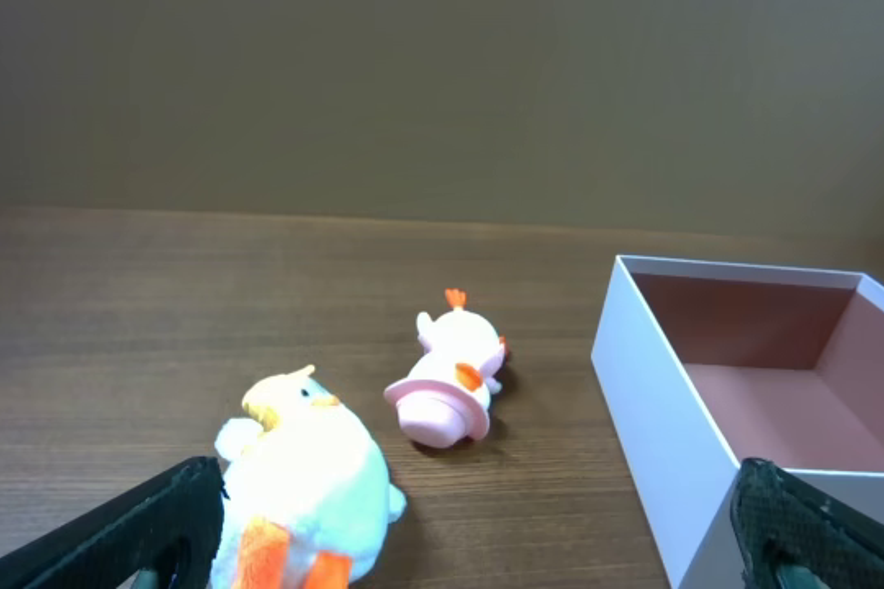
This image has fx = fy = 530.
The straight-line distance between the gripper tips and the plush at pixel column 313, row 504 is 140 mm.
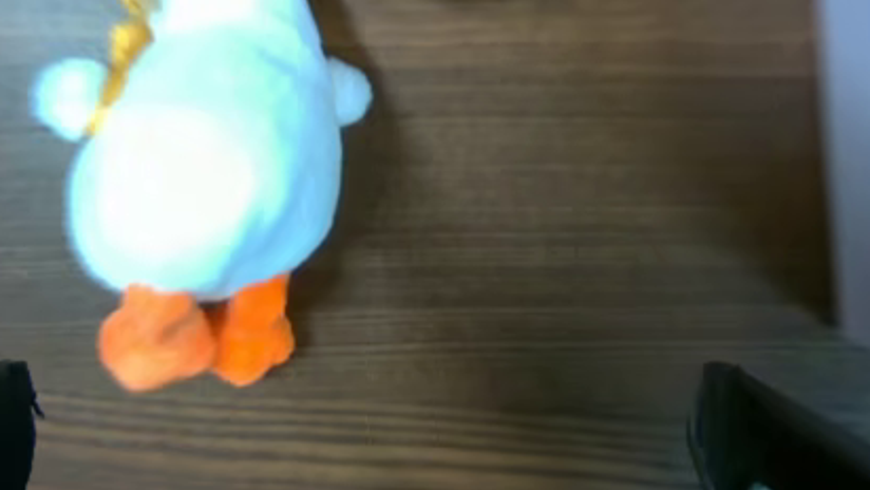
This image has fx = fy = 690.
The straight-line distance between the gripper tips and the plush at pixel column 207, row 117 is 97 mm.
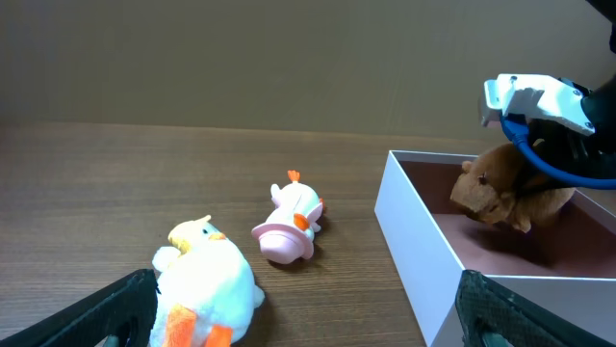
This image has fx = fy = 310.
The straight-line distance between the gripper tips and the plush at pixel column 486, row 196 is 302 mm.
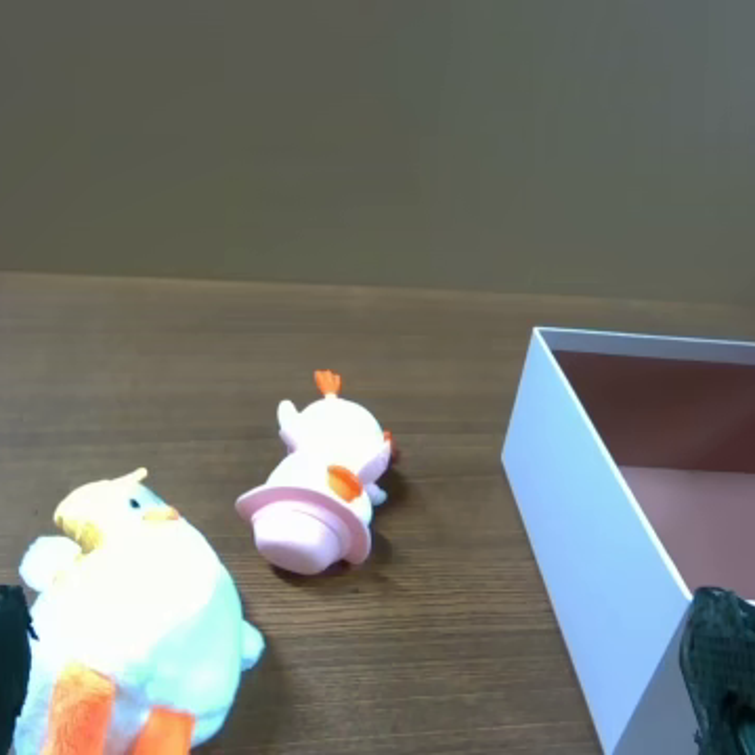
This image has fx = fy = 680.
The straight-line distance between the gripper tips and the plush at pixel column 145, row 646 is 140 mm.
